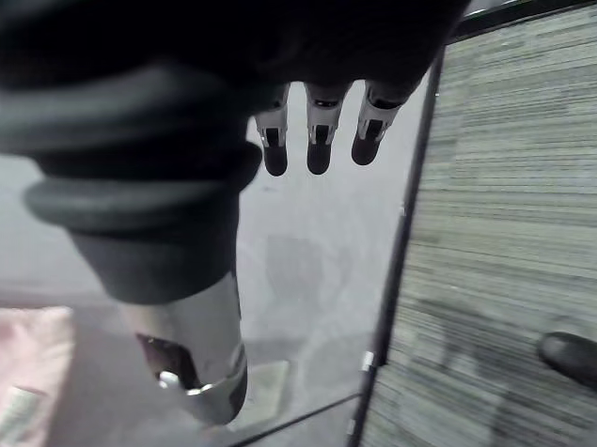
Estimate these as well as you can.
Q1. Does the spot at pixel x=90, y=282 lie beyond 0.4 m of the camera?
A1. No.

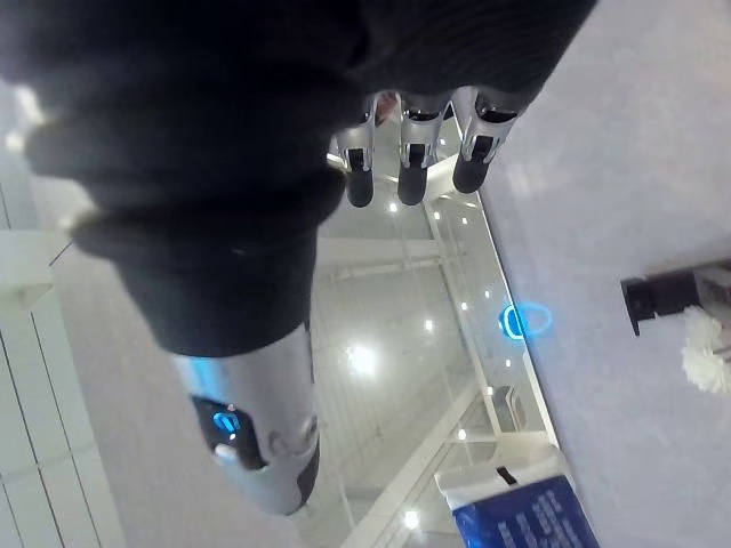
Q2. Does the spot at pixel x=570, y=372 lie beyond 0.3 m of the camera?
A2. Yes.

